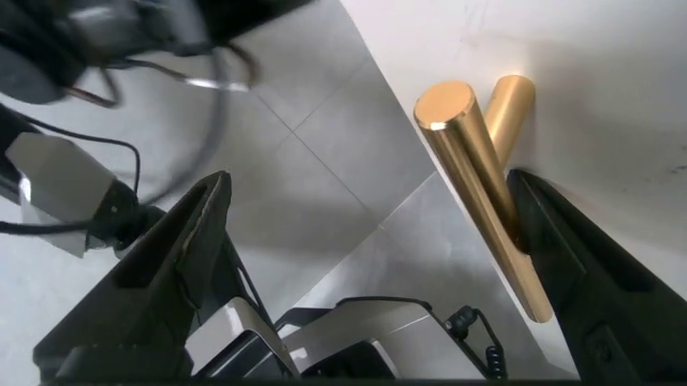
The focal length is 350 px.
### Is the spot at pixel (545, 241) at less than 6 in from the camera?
Yes.

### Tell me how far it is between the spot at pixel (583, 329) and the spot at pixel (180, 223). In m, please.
0.103 m.

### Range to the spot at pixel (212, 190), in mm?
106 mm.

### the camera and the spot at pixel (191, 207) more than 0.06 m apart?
Yes.

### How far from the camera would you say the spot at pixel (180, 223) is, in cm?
9.2 cm.

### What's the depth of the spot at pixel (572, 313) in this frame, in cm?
8.5 cm.

